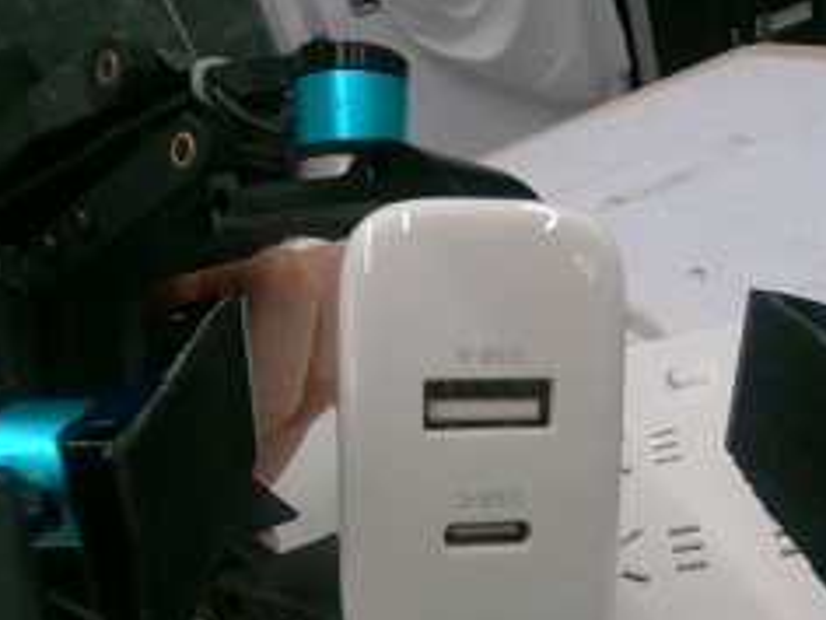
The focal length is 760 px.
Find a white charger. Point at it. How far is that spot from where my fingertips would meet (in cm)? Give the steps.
Where the fingertips would meet: at (493, 428), depth ≈ 11.2 cm
White charger: at (481, 278), depth ≈ 5.8 cm
Ahead = object depth − fingertip depth = 5.8 − 11.2 = -5.4 cm
Right of the fingertips ≈ -0.5 cm
Down from the fingertips ≈ -1.5 cm
Straight-line distance = √(ahead² + right² + down²) = √((-5.4)² + (-0.5)² + (-1.5)²) = 5.6 cm
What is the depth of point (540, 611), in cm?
6.2
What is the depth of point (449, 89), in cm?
172.8
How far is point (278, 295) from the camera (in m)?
0.166
